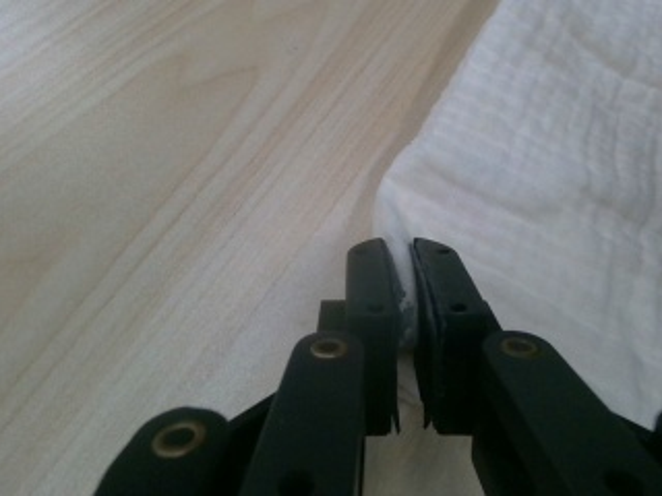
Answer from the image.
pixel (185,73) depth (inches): 5.6
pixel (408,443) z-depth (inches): 4.1
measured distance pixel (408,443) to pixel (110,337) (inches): 2.9
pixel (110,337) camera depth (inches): 4.3
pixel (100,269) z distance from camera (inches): 4.5
